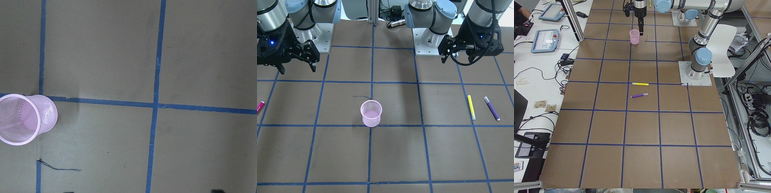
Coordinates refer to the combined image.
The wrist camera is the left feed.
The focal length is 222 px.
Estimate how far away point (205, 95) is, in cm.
46.8
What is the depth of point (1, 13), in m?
0.464
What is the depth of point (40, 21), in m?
0.463
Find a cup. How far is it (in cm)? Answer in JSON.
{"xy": [22, 118], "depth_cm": 48.4}
